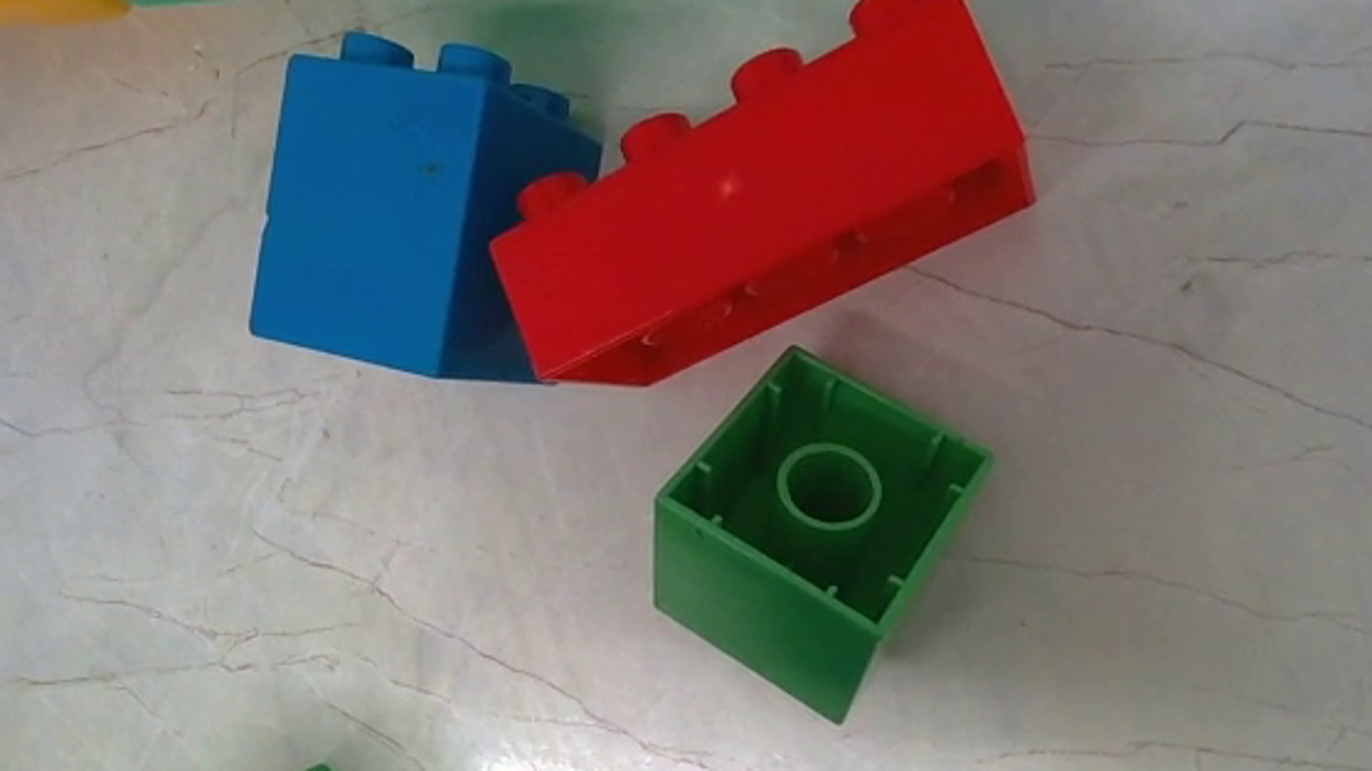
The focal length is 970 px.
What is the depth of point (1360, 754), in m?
0.122
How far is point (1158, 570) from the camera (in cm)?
12.8
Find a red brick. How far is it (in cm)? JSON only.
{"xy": [764, 188], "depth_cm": 10.9}
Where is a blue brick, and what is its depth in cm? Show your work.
Position in the image: (407, 213)
Edge pixels: (404, 371), (453, 45)
Size in the image = sqrt((453 - 404)^2 + (371 - 45)^2) = 330 px
Actual size: about 4.3 cm
Depth = focal length * actual size / size in the image = 970 * 4.3 / 330 = 12.6 cm
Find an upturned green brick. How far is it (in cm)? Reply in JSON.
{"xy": [814, 520], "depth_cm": 11.8}
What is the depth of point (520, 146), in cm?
12.9
